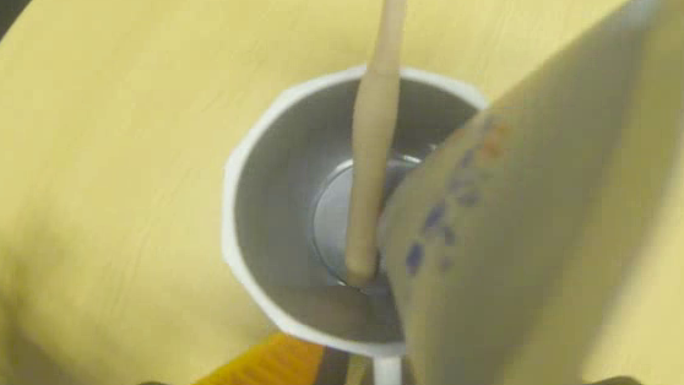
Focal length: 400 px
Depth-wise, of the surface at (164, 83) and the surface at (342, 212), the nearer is the surface at (342, 212).
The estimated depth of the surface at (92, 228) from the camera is 9.0 inches.
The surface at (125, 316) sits 8.6 inches from the camera.
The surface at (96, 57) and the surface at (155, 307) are 8.3 inches apart.
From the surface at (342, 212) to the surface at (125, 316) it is 6.5 inches.
